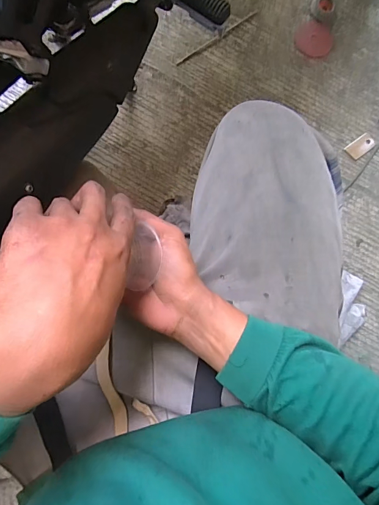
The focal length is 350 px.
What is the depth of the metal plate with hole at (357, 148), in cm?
85.1
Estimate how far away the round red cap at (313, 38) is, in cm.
87.7
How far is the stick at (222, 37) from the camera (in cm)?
85.3
